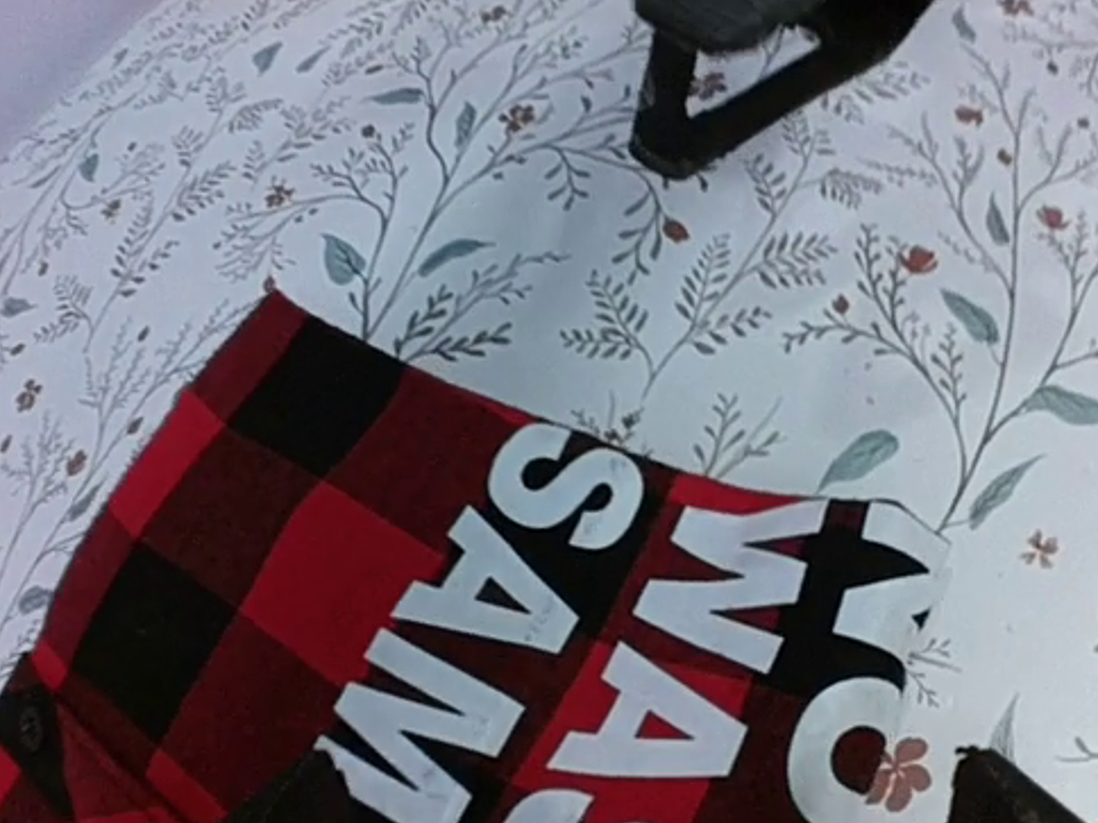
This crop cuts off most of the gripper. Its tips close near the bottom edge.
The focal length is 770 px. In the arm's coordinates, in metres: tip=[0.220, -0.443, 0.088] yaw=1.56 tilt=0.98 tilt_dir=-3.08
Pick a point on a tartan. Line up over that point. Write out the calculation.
Tartan: at (595, 679)
Going straight down, the gripper lands at: (674, 807)
Offset right in the picture ≈ -0.017 m
Offset up in the picture ≈ 0.028 m
Picture right, in the arm's axes = (cos(yaw), sin(yaw)) = (cos(1.56), sin(1.56)) = (0.011, 1.000)
Picture up, in the arm's axes = (-sin(yaw), cos(yaw)) = (-1.000, 0.011)
Move = offset right × picture right + offset up × picture up = -0.017 × (0.011, 1.000) + 0.028 × (-1.000, 0.011) = (-0.028, -0.017) m
Goal = tip + move = (0.220, -0.443) + (-0.028, -0.017) = (0.192, -0.460) m
Distance to move = √((-0.028)² + (-0.017)²) = 0.033 m
Lined up to begin with (within 0.02 m)? 0.033 ≥ 0.02, so no
